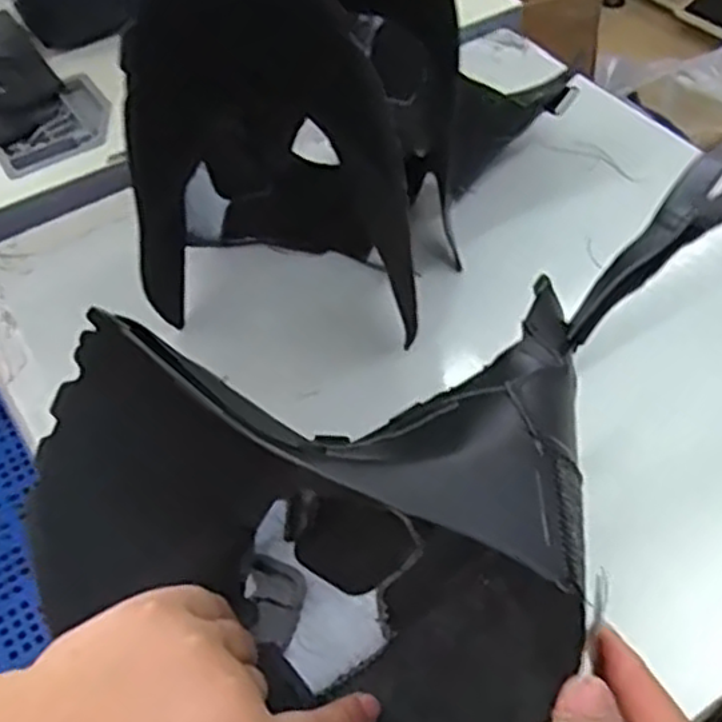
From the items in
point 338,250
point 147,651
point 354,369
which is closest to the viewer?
point 147,651

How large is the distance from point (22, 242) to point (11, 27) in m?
0.30

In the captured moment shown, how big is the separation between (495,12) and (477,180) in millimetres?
227

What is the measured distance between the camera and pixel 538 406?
339 mm

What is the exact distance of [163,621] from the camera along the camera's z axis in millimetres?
288

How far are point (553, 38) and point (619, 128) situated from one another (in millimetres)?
587

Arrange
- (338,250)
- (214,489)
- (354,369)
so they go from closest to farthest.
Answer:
1. (214,489)
2. (354,369)
3. (338,250)

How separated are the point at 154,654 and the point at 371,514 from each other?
0.570 feet

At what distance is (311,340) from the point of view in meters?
0.52

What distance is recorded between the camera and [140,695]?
26.7 cm

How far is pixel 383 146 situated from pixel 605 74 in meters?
1.48

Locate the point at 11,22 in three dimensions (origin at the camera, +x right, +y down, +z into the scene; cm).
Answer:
(-32.6, -31.7, 78.4)

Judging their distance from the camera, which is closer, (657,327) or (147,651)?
(147,651)

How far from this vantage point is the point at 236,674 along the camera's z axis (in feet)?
0.92

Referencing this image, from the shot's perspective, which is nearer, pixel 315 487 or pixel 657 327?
pixel 315 487

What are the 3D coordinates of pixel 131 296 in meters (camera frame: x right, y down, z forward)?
(-0.160, -0.045, 0.584)

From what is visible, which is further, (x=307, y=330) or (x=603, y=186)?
(x=603, y=186)

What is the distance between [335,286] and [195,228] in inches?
4.05

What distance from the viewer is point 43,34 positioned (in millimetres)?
733

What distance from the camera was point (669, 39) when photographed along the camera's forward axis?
2.12 meters

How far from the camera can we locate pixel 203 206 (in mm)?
567

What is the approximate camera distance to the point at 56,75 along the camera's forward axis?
0.71 metres

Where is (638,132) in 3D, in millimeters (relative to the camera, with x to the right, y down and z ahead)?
(214, -176, 629)
